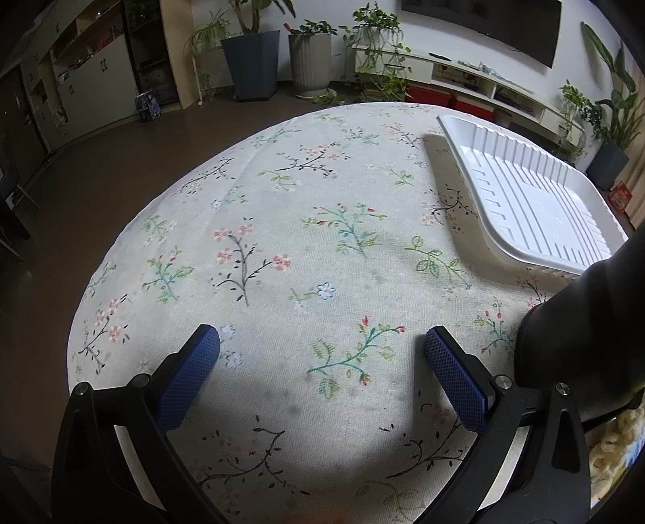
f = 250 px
Input: Of the two, the spot at [294, 293] and the spot at [329, 126], which is closest to the camera?
Output: the spot at [294, 293]
Input: Of the two, the spot at [522, 275] and the spot at [118, 347], which is closest to the camera?
Output: the spot at [118, 347]
Input: Of the two, the spot at [271, 411] and the spot at [494, 79], which is closest to the camera?
Output: the spot at [271, 411]
